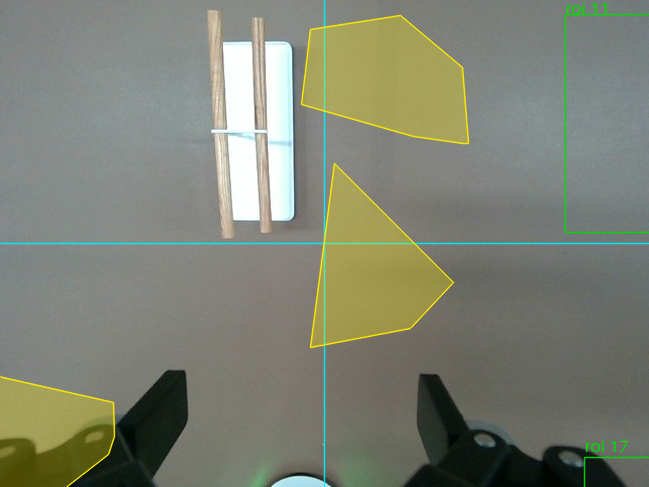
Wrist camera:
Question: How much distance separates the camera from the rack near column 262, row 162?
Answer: 46.2 cm

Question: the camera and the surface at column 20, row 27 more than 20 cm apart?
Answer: yes

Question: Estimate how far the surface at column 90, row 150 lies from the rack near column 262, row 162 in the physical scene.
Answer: 28.9 cm

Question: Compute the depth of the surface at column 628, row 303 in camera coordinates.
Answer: 59.3 cm

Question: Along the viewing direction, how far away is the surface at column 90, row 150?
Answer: 56.5 cm

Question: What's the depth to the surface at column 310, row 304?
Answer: 61.0 cm

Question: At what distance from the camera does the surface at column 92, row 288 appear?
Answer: 61.4 cm

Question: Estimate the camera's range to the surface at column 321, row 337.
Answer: 62.1 cm

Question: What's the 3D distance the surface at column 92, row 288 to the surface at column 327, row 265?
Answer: 37.1 cm

